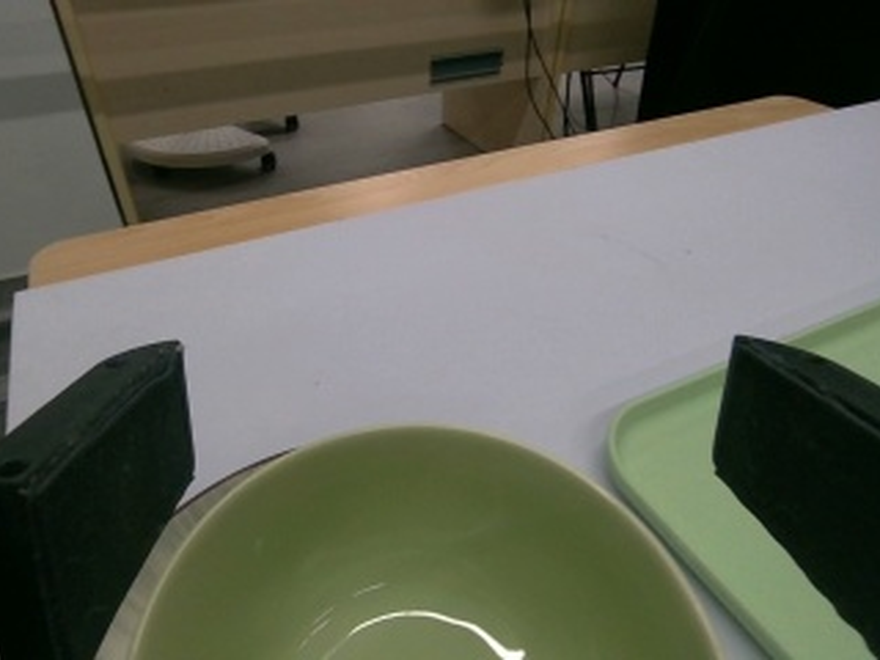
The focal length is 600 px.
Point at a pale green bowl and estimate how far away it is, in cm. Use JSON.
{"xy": [413, 543], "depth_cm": 18.2}
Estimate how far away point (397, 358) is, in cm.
29.4
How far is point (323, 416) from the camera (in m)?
0.264
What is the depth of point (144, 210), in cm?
154.8
